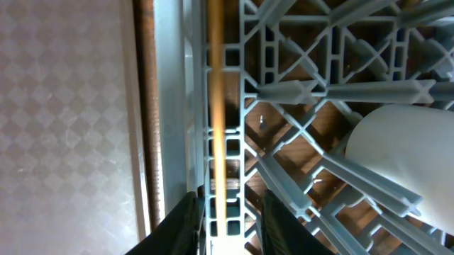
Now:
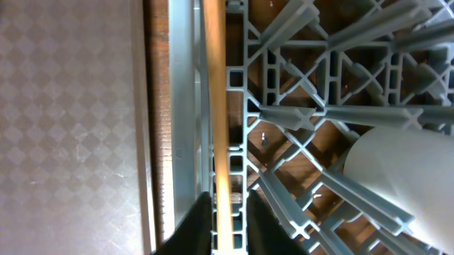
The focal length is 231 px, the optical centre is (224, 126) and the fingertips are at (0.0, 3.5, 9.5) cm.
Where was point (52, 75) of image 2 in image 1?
[36, 56]
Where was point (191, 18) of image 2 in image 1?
out of view
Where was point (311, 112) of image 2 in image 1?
[313, 84]
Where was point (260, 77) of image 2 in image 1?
[258, 57]
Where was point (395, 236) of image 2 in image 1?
[401, 218]
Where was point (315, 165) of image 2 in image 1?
[315, 148]
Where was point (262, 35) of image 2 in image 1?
[260, 9]
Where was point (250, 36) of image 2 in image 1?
[247, 11]
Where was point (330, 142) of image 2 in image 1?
[331, 125]
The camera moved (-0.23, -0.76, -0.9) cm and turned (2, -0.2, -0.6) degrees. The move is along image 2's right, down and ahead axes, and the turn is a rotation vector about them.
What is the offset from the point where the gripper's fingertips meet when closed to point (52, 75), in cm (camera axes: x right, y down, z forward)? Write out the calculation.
Match in image 1: (36, 56)
Lens distortion: small
Without the rotation = (36, 56) rotated by (-2, 0.2, 0.6) degrees = (40, 63)
Parallax in x = 40 - 52 = -12 px
Pixels from centre = 40 - 224 = -184 px
Depth = (focal length × move right - pixels from centre × move ahead) / parallax = (231 × (-0.23) - (-184) × (-0.9)) / (-12) = (-53.13 - 165.6) / (-12) = -218.73 / (-12) = 18.2 cm
Right of the camera = (x - centre x) × depth / focal length = (52 - 224) × 18.2 / 231 = -13.6 cm
Down from the camera = (y - centre y) × depth / focal length = (75 - 126) × 18.2 / 231 = -4.0 cm
Offset = (right, down, depth) - fingertips = (-13.6, -4.0, 18.2) - (0.0, 3.5, 9.5) = (-13.6, -7.5, 8.7) cm
Would the fingertips close on that exact spot? no
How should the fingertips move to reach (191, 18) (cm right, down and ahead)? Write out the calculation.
Match in image 1: out of view, so can't triangulate
Depth ≈ 9.6 cm
Right of the camera = (x - centre x) × depth / focal length = (191 - 224) × 9.6 / 231 = -1.4 cm
Down from the camera = (y - centre y) × depth / focal length = (18 - 126) × 9.6 / 231 = -4.5 cm
Offset = (right, down, depth) - fingertips = (-1.4, -4.5, 9.6) - (0.0, 3.5, 9.5) = (-1.4, -8.0, 0.1) cm
Would the fingertips close on that exact spot? no
